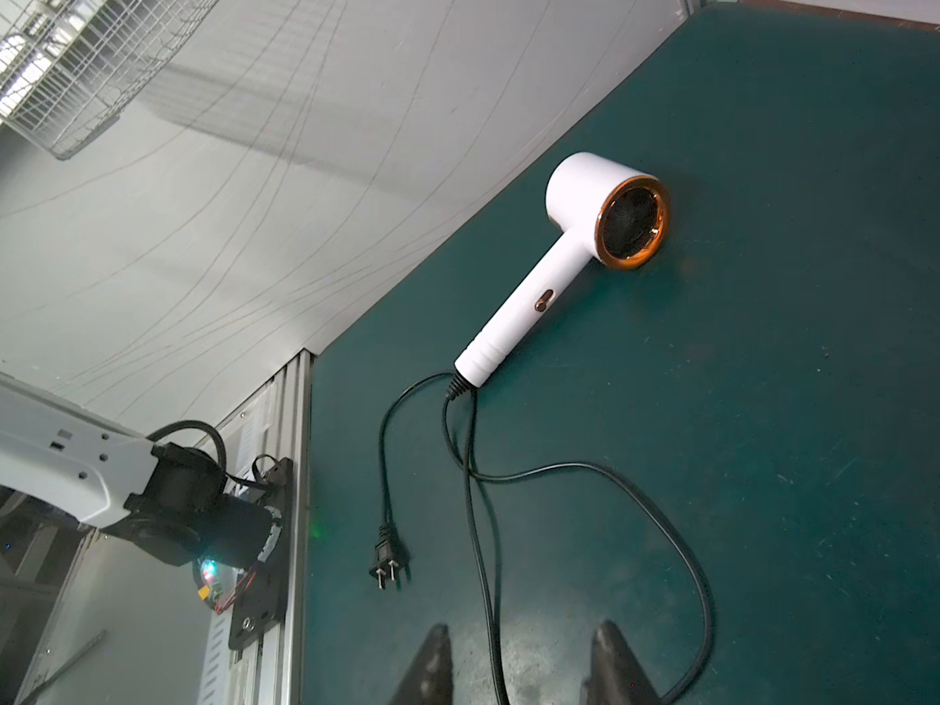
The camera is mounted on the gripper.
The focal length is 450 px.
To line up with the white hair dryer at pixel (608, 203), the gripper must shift right.
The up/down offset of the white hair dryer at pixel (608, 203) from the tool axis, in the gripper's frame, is 0.05 m up.
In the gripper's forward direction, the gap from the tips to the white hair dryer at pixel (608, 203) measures 0.34 m.
